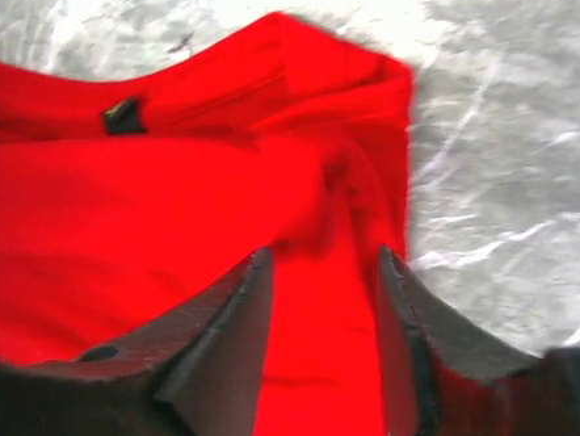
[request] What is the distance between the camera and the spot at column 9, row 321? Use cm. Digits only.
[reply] 25.0
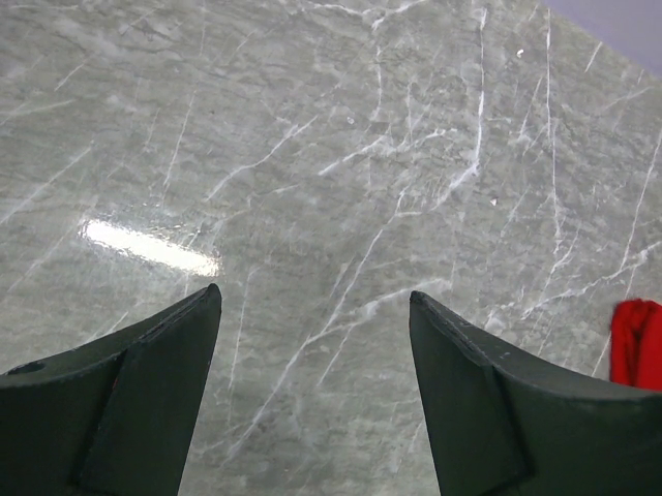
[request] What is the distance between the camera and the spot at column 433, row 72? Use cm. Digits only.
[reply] 43.4
